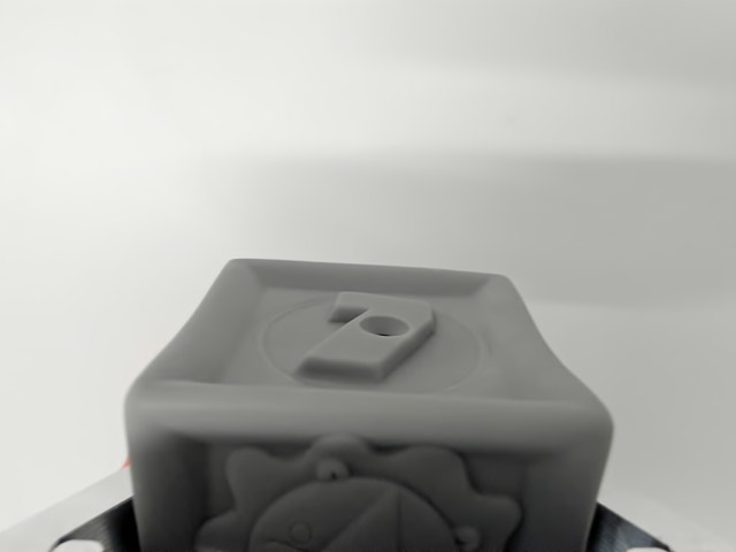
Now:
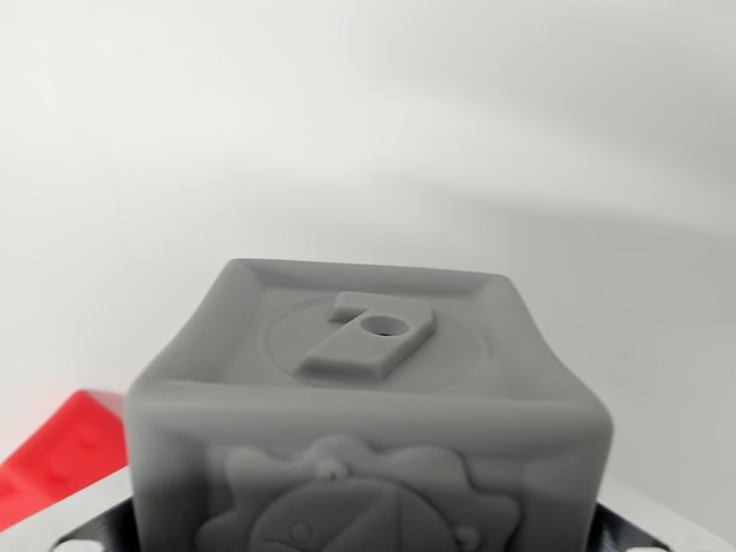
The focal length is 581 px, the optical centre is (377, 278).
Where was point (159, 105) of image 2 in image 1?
[221, 55]
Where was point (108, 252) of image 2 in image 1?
[202, 207]
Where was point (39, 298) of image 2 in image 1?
[149, 265]
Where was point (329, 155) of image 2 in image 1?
[386, 66]
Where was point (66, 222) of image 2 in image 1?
[159, 187]
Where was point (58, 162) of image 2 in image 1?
[141, 132]
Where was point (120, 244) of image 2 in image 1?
[211, 197]
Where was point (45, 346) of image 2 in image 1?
[162, 310]
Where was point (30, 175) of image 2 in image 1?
[119, 149]
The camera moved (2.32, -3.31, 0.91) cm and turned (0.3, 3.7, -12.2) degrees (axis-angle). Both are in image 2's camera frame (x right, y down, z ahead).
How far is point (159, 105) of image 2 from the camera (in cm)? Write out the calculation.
Same point in image 1: (221, 55)
Lens distortion: small
With the camera's turn undone = (221, 55) rotated by (-0.3, -3.7, 12.2) degrees = (232, 22)
Disparity in y = 22 - 105 = -83 px
Pixels from centre = 22 - 278 = -256 px
Depth = (focal length * move down - pixels from centre * move ahead) / disparity = (581 * (-3.31) - (-256) * 0.91) / (-83) = (-1923.11 - (-232.96)) / (-83) = -1690.15 / (-83) = 20.4 cm
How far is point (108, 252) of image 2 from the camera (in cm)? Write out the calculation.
Same point in image 1: (202, 207)
Lens distortion: small
With the camera's turn undone = (202, 207) rotated by (-0.3, -3.7, 12.2) degrees = (180, 168)
Disparity in y = 168 - 252 = -84 px
Pixels from centre = 168 - 278 = -110 px
Depth = (focal length * move down - pixels from centre * move ahead) / disparity = (581 * (-3.31) - (-110) * 0.91) / (-84) = (-1923.11 - (-100.1)) / (-84) = -1823.01 / (-84) = 21.7 cm
